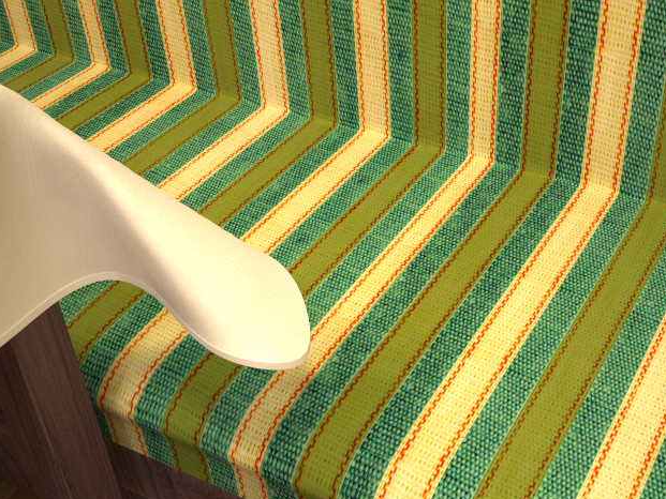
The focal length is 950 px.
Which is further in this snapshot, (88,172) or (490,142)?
(490,142)

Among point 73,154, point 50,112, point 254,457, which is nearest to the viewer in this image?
point 73,154

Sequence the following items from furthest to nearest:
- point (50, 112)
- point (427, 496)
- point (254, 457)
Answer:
point (50, 112), point (254, 457), point (427, 496)

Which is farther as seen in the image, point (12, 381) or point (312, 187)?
point (312, 187)

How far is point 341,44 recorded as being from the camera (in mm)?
1487

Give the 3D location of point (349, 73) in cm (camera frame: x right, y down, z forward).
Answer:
(3, -27, 151)

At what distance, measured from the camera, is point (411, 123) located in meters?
1.50

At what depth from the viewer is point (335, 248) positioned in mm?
1300

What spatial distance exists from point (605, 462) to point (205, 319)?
44 centimetres

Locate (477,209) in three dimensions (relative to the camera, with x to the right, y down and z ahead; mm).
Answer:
(207, -58, 1354)

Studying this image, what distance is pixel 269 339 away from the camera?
0.94 meters

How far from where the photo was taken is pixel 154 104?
167 cm

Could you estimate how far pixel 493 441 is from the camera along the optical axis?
1.00m

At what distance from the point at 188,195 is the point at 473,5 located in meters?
0.49

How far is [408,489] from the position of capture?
98cm

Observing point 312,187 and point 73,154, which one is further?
point 312,187

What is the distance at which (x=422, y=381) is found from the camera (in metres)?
1.08

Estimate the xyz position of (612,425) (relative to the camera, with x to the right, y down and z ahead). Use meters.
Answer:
(0.30, 0.19, 1.00)

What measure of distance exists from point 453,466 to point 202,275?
1.08 feet

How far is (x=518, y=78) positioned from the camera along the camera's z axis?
135 centimetres

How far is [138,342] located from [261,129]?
52cm

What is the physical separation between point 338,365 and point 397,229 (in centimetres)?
28

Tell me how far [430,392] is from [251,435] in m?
0.21
